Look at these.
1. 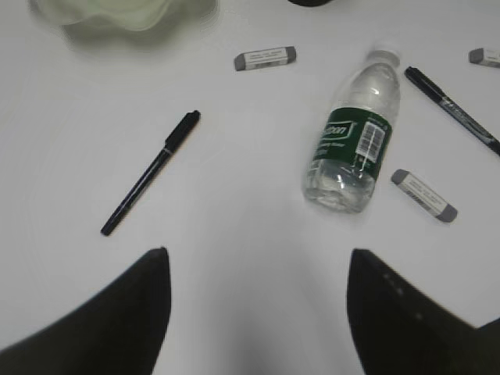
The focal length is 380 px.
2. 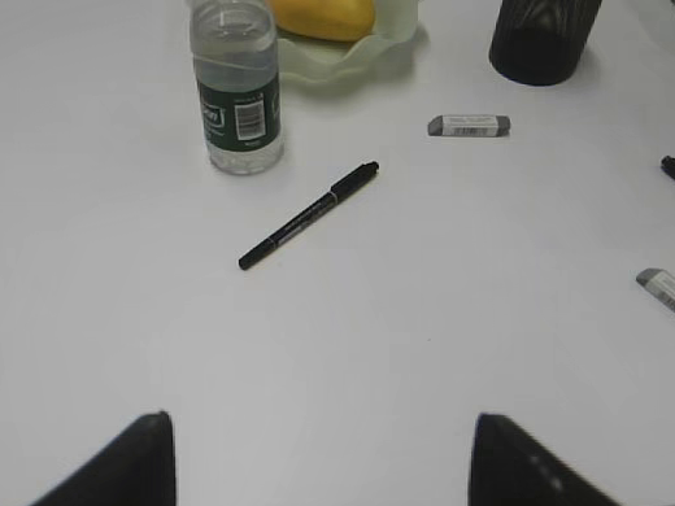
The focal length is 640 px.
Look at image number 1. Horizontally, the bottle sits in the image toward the right.
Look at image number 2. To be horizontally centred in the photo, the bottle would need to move right.
